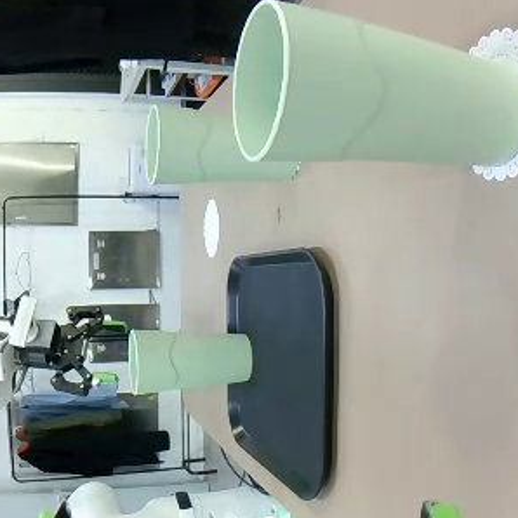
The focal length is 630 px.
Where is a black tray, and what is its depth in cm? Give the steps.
Pixel: (278, 292)
Opposite edges: (281, 252), (281, 478)
Size in the image = 478 - 252 = 226 px
Actual size ≈ 26.2 cm
Distance from the camera = focal length · actual size / size in the image = 630 · 26.2 / 226 = 73.0 cm
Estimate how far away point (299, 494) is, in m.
0.657
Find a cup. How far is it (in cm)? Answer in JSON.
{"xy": [329, 86], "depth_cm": 27.8}
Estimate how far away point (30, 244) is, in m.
4.279
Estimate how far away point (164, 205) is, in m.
4.542
